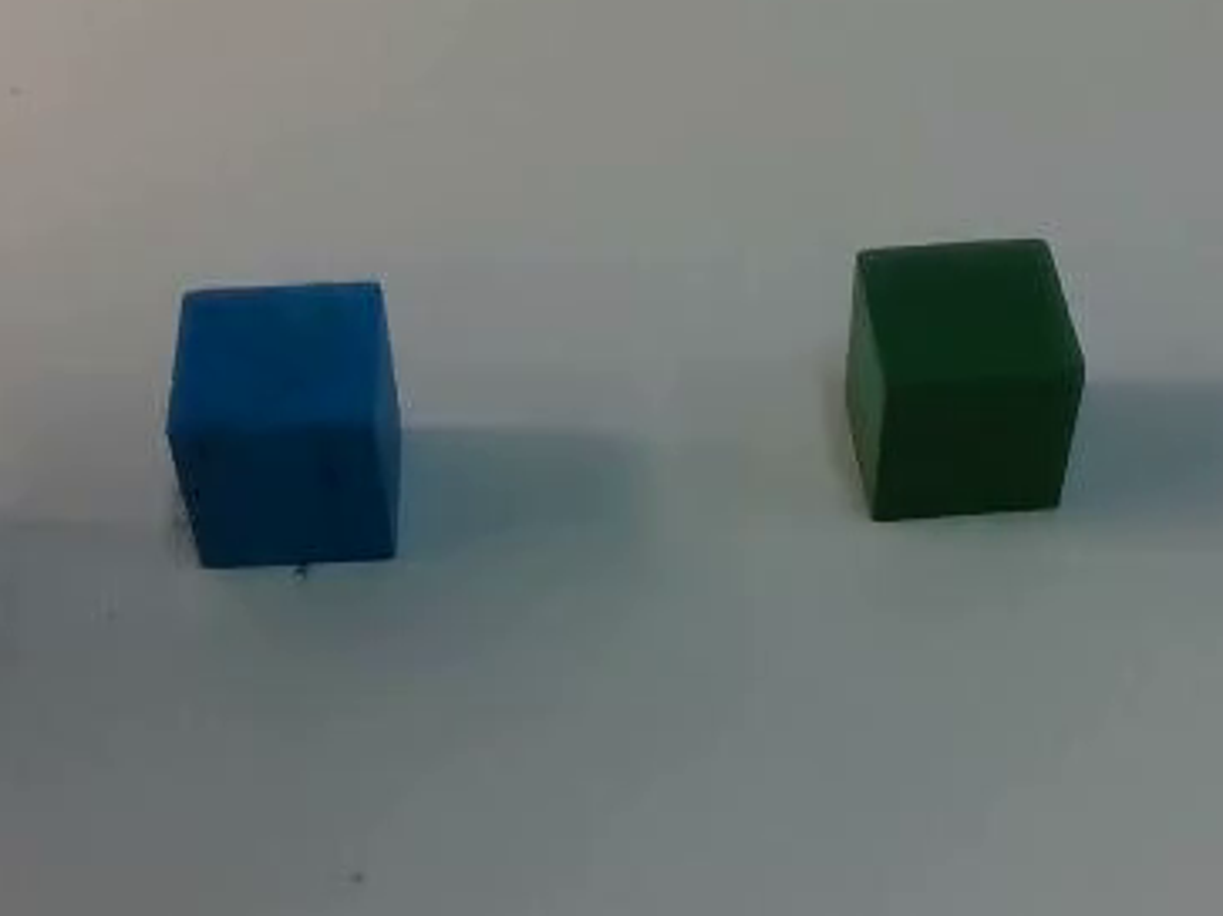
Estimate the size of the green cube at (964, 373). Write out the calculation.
Actual size ≈ 6.7 cm
Edge pixels: (955, 244), (974, 509)
Size in pixels = √((974 − 955)² + (509 − 244)²) = 266 px
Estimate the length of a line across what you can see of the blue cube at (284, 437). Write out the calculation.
Actual size ≈ 6.9 cm
Edge pixels: (277, 286), (291, 565)
Size in pixels = √((291 − 277)² + (565 − 286)²) = 279 px
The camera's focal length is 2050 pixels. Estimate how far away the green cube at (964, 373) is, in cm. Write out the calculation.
Depth = focal length × actual size / size in pixels = 2050 × 6.7 / 266 = 51.6 cm
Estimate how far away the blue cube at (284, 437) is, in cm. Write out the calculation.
Depth = focal length × actual size / size in pixels = 2050 × 6.9 / 279 = 50.7 cm
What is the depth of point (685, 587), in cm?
51.0
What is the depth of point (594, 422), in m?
0.55
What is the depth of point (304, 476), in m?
0.49
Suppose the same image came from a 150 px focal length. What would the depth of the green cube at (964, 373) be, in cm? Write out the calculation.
Depth = focal length × actual size / size in pixels = 150 × 6.7 / 266 = 3.8 cm
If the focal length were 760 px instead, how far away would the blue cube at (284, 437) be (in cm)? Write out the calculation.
Depth = focal length × actual size / size in pixels = 760 × 6.9 / 279 = 18.8 cm
